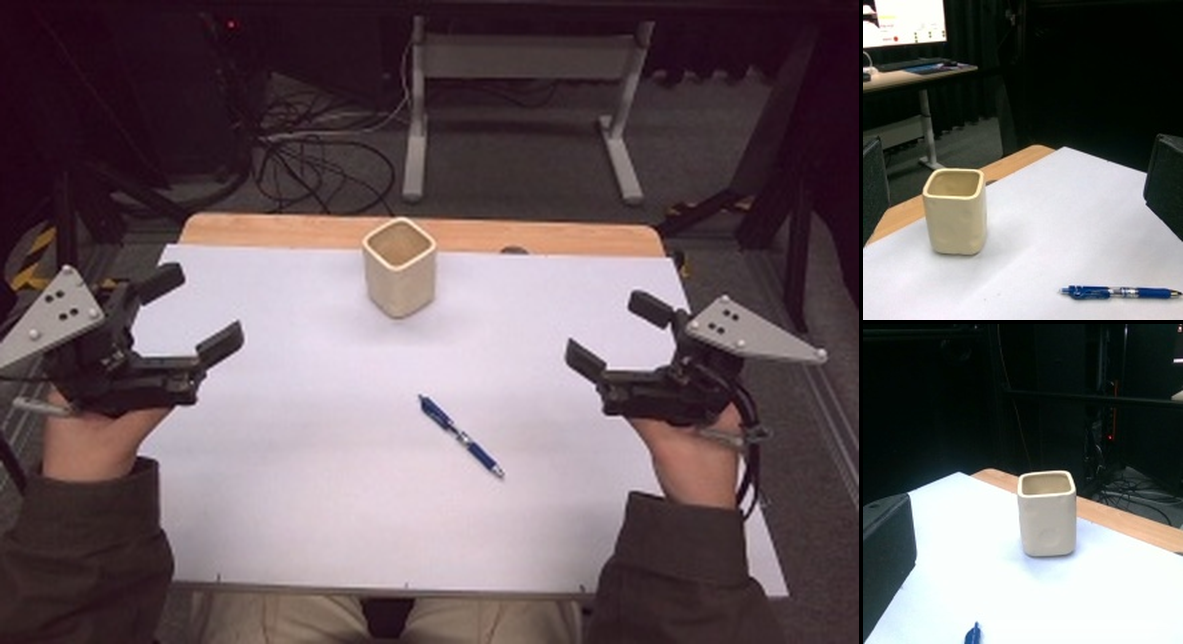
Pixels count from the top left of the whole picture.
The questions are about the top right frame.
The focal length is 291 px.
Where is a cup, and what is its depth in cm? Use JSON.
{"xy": [955, 212], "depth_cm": 39.3}
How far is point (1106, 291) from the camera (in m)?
0.363
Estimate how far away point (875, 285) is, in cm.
39.0
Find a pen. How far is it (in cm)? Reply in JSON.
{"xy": [1119, 292], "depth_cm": 36.3}
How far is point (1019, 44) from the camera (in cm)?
151.9
